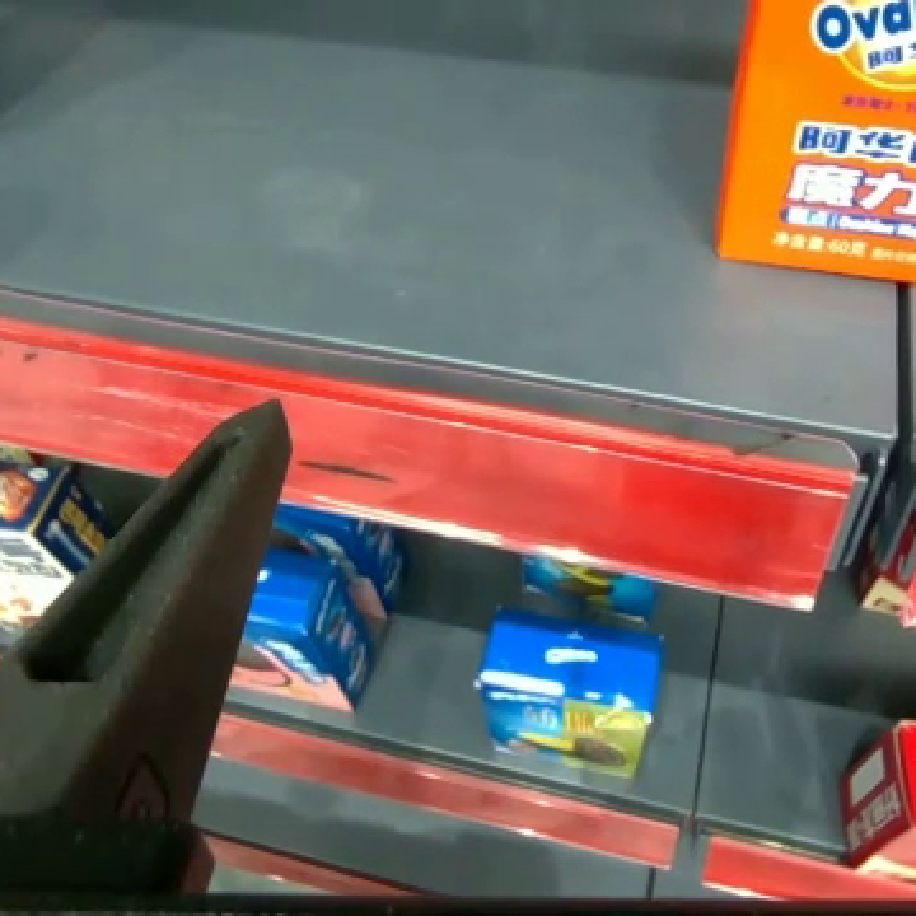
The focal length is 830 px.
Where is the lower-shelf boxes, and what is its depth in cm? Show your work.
Pixel: (571, 693)
Opposite edges: (479, 673), (656, 708)
Apparent size = sqrt((656 - 479)^2 + (708 - 673)^2) = 180 px
Real size: about 10.6 cm
Depth = focal length * real size / apparent size = 830 * 10.6 / 180 = 48.9 cm
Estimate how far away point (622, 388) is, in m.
0.22
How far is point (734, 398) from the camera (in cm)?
21.8
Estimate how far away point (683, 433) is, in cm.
21.5
